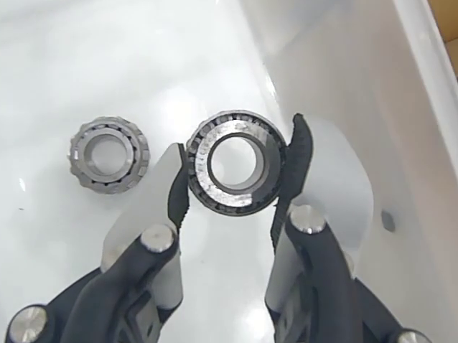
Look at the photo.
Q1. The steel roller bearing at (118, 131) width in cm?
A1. ~3.6 cm

